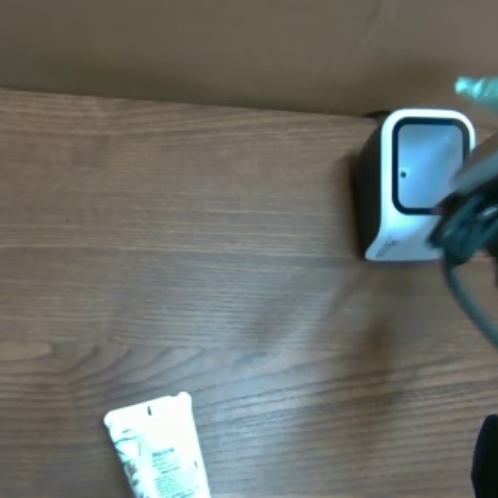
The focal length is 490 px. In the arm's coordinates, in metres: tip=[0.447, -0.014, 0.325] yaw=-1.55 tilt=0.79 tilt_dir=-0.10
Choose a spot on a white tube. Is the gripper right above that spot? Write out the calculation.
White tube: pixel (151, 426)
Going straight down, the gripper lands at: (161, 436)
Error right in the picture ≈ -0.008 m
Error up in the picture ≈ 0.007 m
Picture right, in the arm's axes = (cos(yaw), sin(yaw)) = (cos(-1.55), sin(-1.55)) = (0.021, -1.000)
Picture up, in the arm's axes = (-sin(yaw), cos(yaw)) = (1.000, 0.021)
Move = error right × picture right + error up × picture up = -0.008 × (0.021, -1.000) + 0.007 × (1.000, 0.021) = (0.007, 0.008) m
Target = tip + move = (0.447, -0.014) + (0.007, 0.008) = (0.454, -0.006) m
Distance to move = √(0.007² + 0.008²) = 0.011 m
Lined up (within 0.02 m)? 0.011 < 0.02, so yes
